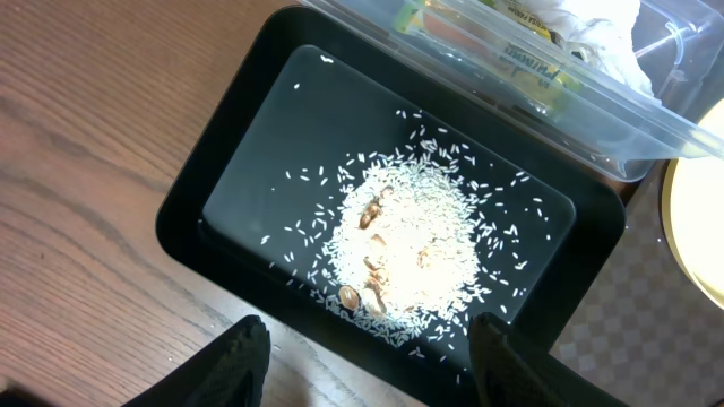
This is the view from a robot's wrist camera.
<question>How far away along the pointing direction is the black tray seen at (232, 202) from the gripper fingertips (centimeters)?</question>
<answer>I'd say 17.8 centimeters.</answer>
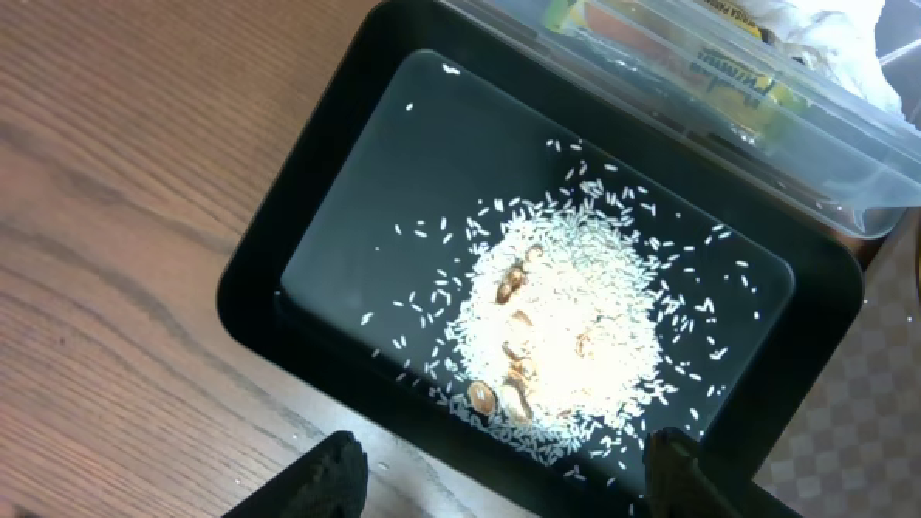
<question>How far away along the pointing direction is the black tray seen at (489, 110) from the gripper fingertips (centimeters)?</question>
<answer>I'd say 21.1 centimeters.</answer>
